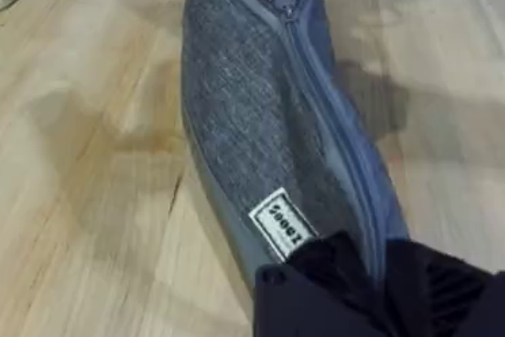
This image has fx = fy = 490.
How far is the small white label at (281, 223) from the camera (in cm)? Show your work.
Actual size ≈ 1.9 cm
Edge pixels: (265, 236), (299, 211)
Apparent size = √((299 - 265)² + (236 - 211)²) = 42 px
Depth = focal length × actual size / apparent size = 490 × 1.9 / 42 = 22.2 cm
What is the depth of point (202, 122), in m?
0.253
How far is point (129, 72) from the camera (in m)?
0.368
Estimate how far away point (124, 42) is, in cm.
39.4
